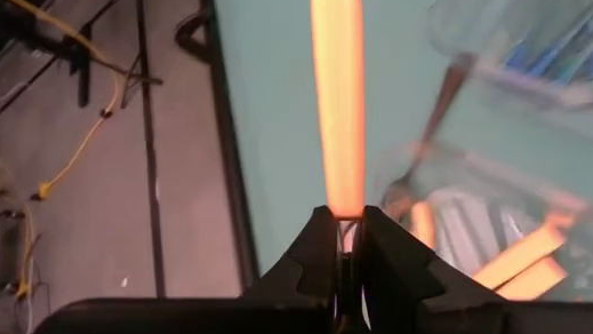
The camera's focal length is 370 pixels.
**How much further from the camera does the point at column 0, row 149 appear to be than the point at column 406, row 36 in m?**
2.8 m

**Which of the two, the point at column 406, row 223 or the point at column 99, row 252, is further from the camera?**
the point at column 99, row 252

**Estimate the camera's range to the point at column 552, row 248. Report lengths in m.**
0.3 m

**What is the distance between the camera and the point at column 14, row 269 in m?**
2.6 m

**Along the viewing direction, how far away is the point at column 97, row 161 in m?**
2.3 m

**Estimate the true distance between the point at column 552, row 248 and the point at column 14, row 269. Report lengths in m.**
3.2 m

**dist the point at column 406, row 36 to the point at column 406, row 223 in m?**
0.2 m

